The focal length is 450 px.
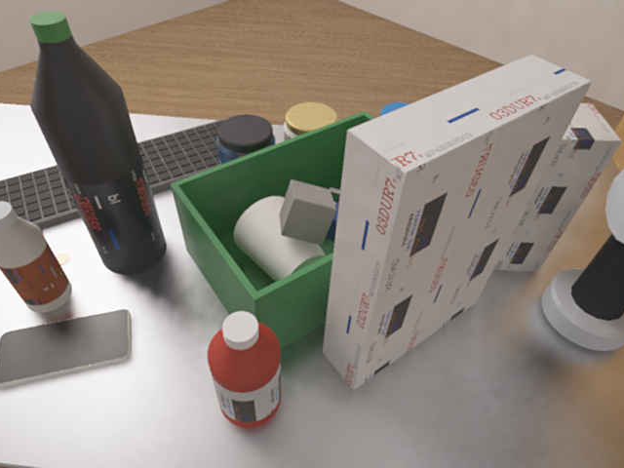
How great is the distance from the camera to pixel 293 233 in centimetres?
51.3

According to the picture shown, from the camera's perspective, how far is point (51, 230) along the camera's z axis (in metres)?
0.640

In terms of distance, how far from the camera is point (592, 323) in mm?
529

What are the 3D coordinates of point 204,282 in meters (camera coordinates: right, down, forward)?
(-0.141, 0.063, 0.589)

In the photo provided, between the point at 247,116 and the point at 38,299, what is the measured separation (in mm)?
365

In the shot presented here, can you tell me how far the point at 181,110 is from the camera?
2.315m

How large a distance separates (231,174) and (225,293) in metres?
0.155

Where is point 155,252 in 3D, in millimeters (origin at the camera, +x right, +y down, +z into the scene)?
(-207, 24, 593)

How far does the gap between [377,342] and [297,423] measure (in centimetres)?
12.2

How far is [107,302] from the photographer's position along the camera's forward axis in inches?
22.08

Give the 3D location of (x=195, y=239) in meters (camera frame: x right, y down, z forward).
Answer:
(-0.141, 0.007, 0.543)

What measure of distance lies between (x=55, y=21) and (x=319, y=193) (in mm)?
301

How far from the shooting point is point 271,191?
0.642 m

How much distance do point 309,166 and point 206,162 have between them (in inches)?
7.29

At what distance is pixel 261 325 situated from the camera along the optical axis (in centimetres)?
42.8

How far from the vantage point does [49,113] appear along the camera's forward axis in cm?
42.0

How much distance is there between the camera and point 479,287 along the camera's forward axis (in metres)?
0.546

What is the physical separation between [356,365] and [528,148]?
256 mm
